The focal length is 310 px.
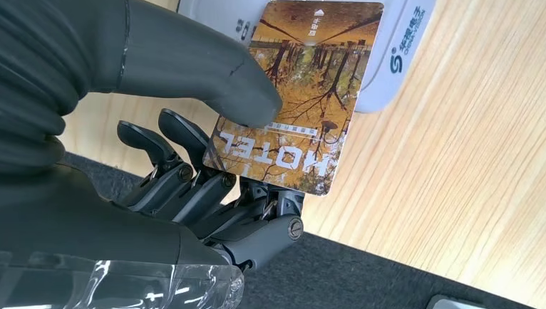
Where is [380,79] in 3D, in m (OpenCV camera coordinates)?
(0.068, -0.047, 0.193)

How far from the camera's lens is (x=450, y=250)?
9.46 inches

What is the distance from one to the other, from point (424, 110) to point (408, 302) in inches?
45.39

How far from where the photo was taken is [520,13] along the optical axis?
0.20m

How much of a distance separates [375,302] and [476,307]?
0.45 m

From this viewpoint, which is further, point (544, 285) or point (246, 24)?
point (544, 285)

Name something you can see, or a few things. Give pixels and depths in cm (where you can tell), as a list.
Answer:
- grey-white card reader (401, 53): 19.0 cm
- brown card (304, 92)

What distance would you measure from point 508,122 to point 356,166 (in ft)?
0.38

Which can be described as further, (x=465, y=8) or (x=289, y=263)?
(x=289, y=263)

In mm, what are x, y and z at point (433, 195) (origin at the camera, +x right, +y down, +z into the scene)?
(119, 30, 224)

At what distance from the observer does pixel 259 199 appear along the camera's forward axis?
0.443 feet

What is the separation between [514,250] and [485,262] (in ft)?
0.09

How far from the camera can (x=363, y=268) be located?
103.3 centimetres

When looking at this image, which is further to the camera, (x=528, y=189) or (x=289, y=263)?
(x=289, y=263)

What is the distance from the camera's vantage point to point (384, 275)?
105.8 centimetres

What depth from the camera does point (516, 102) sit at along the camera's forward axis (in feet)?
0.70

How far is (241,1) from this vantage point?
6.85 inches

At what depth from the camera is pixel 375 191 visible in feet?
0.71
